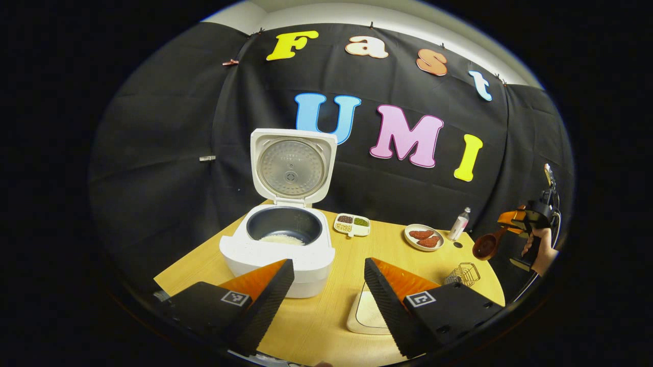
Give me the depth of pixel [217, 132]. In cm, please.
76.6 cm, roughly.
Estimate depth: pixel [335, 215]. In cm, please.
Maybe 78.6 cm.
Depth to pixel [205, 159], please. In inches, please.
29.5 in or so.
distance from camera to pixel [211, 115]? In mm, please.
About 694 mm.
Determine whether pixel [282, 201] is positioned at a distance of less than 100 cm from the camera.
yes
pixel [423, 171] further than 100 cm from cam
no
